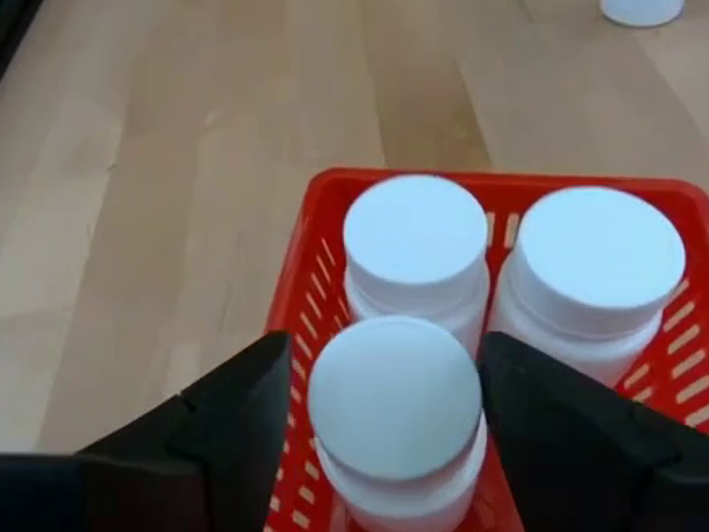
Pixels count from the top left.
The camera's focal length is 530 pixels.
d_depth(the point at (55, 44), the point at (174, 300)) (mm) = 139
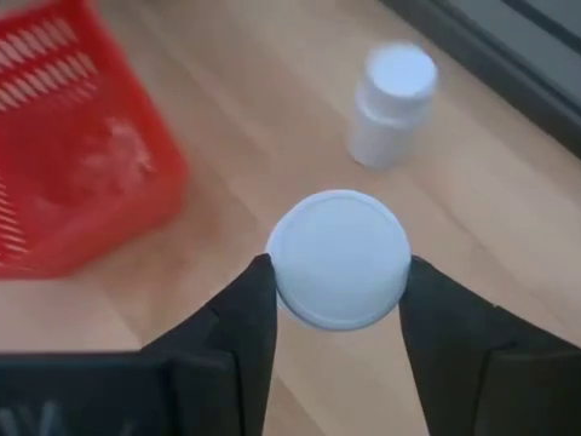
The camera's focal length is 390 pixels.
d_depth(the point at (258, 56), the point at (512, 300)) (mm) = 71
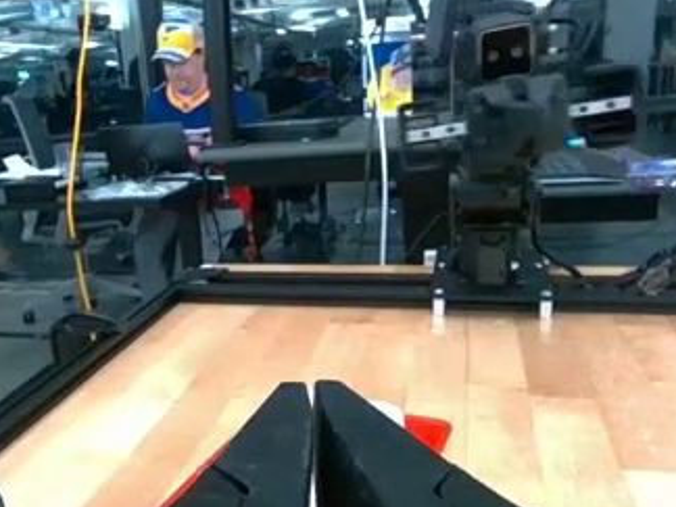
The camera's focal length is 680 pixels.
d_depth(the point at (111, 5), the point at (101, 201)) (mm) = 1518
